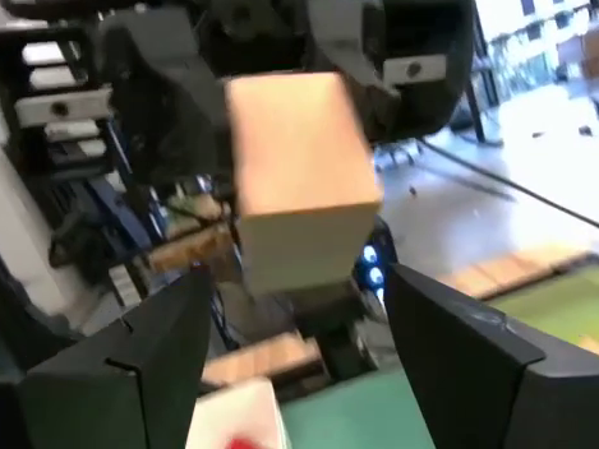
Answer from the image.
[request] Determine whether the tan wooden block at pixel (298, 169) is within 2 cm of the end-effector fingertips. Format: JSON
[reply] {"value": false}
